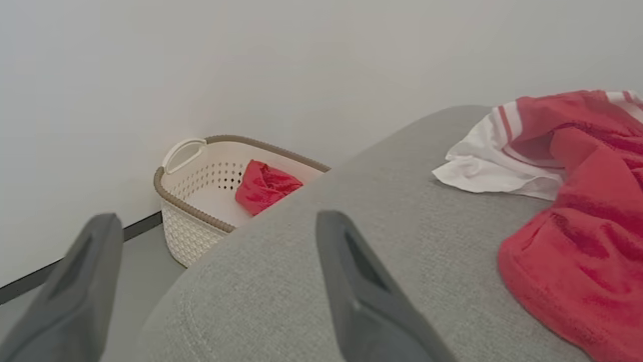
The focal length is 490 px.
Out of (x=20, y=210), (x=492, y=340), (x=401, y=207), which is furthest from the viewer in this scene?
(x=20, y=210)

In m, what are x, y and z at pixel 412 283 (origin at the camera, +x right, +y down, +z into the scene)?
(0.053, 0.062, 0.321)

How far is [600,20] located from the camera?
2.276 feet

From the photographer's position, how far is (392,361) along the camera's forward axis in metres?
0.08

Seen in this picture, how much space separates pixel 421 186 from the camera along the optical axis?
40.2 centimetres

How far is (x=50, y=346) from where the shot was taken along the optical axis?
0.220 feet

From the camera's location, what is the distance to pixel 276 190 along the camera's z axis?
0.83 meters

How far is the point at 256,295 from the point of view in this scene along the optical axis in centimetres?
31.1

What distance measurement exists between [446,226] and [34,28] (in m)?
0.53

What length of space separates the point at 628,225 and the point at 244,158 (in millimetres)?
661

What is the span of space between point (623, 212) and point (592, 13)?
1.500 ft

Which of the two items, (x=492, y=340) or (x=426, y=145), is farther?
(x=426, y=145)

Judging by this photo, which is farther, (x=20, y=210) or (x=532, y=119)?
(x=20, y=210)

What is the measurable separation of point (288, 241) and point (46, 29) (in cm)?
45.5

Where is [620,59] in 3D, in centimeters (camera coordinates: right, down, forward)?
(38.3, -15.9, 70.2)

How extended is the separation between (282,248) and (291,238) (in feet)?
0.04

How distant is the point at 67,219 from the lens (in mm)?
726

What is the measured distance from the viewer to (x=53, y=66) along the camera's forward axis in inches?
23.40

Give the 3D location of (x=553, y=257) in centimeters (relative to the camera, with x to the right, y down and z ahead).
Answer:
(13.5, 4.4, 32.4)

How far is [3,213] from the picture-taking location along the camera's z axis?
632 mm

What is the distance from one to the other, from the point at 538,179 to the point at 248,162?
565 millimetres

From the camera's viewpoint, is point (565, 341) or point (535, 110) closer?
point (565, 341)

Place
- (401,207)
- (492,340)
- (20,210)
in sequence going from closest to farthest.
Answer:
1. (492,340)
2. (401,207)
3. (20,210)
